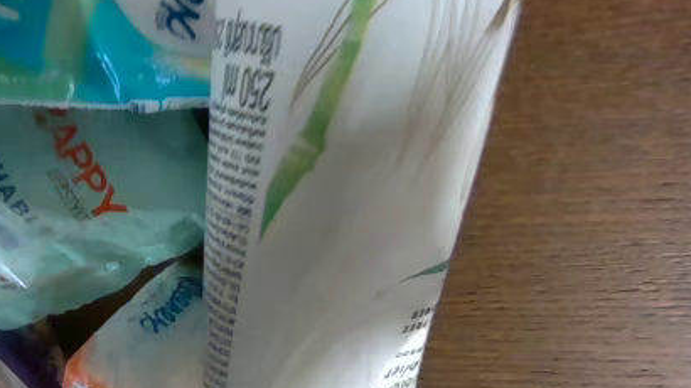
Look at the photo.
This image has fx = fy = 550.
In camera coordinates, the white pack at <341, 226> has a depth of 88 mm.
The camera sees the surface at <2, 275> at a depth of 113 mm.
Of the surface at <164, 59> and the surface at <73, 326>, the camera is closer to the surface at <164, 59>.
